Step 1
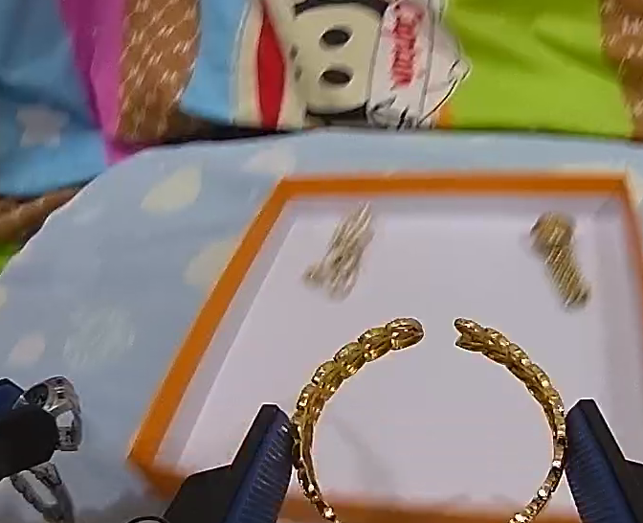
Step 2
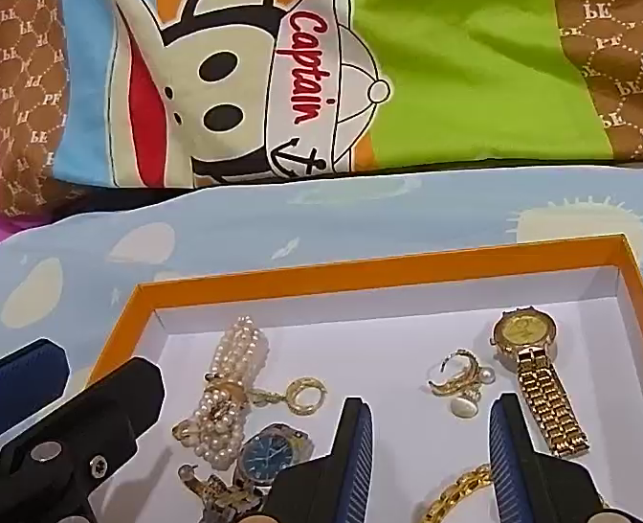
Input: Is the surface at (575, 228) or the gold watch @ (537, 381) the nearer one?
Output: It looks like the gold watch @ (537, 381) is nearer.
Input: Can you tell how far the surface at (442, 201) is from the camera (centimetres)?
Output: About 30.1 cm.
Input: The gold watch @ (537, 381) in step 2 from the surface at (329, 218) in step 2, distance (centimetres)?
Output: Around 15.4 cm, point to point.
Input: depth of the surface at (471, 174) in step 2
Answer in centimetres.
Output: 31.7 cm from the camera.
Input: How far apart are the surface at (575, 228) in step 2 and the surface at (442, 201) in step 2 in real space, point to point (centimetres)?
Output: It's about 7.2 cm.
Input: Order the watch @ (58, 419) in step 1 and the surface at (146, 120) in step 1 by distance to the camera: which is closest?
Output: The watch @ (58, 419) in step 1 is closer to the camera.
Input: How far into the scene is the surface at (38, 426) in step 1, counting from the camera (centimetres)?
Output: That's 16.3 cm.
